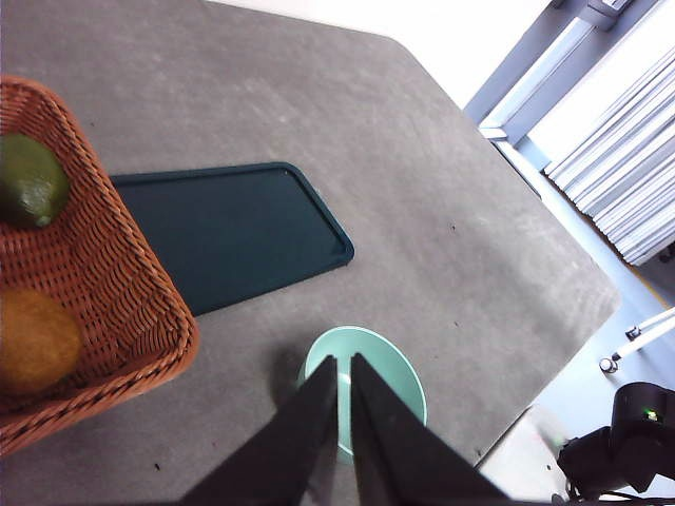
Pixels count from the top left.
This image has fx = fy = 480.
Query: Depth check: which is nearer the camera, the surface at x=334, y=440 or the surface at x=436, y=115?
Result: surface at x=334, y=440
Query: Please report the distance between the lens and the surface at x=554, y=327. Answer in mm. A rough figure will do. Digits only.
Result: 733
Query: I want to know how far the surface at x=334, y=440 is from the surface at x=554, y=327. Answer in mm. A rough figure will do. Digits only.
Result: 705
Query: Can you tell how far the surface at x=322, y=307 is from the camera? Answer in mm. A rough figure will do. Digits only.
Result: 509
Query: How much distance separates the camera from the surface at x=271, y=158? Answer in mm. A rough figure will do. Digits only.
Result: 622
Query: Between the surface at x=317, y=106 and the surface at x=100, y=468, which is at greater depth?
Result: surface at x=317, y=106
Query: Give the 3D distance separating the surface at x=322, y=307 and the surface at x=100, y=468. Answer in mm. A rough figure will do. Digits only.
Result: 249
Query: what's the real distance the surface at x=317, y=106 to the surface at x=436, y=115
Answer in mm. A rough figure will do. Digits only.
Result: 336
